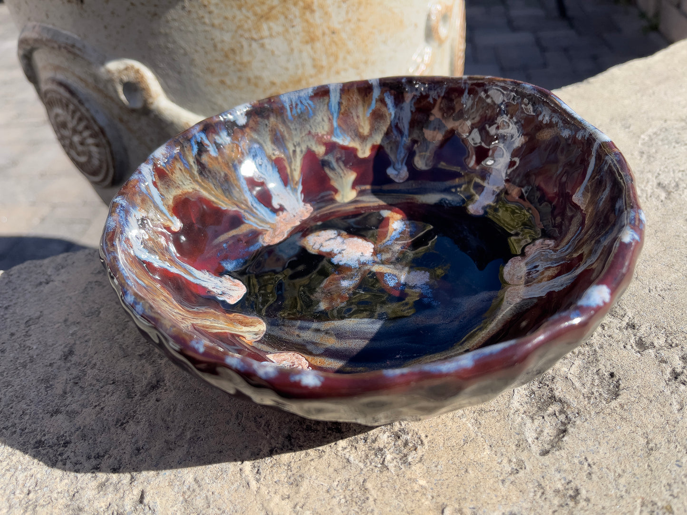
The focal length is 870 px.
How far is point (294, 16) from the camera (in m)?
0.316
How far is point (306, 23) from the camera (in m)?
0.319
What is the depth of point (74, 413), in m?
0.265
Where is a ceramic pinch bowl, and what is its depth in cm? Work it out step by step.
Position in the image: (377, 246)
Endpoints: (109, 266), (641, 221)
Apparent size = √((641 − 109)² + (266 − 221)²) = 534 px
Real size ≈ 17.5 cm
Depth = focal length × real size / apparent size = 870 × 17.5 / 534 = 28.5 cm
